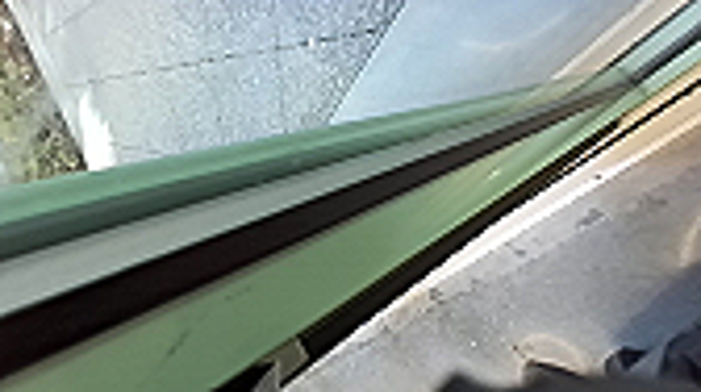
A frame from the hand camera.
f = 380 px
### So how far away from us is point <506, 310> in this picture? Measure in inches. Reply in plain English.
The camera sees point <506, 310> at a depth of 42.2 inches.

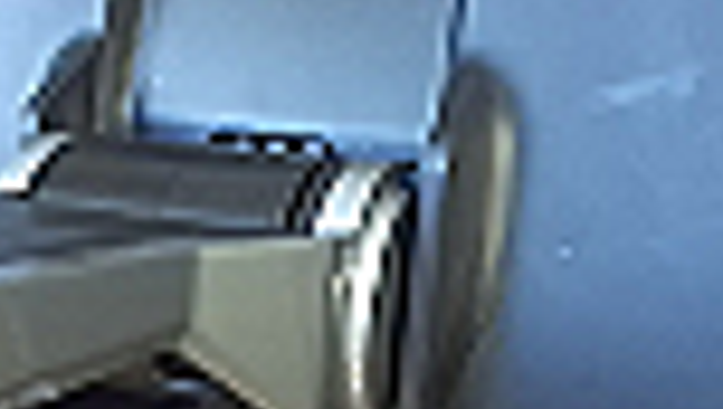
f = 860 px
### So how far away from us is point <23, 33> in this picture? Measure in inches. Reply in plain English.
The camera sees point <23, 33> at a depth of 19.4 inches.

